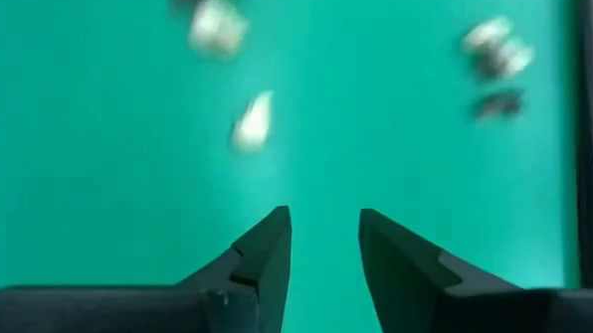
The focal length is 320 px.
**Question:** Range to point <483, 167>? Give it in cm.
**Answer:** 29.0 centimetres.

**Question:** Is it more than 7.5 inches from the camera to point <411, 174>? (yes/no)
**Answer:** Yes.

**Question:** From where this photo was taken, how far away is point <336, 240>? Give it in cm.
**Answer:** 23.6 centimetres.

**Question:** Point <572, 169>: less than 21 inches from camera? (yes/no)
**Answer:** Yes.

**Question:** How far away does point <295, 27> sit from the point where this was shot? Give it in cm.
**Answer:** 24.1 centimetres.

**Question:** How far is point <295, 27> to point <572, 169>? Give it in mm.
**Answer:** 319 millimetres.

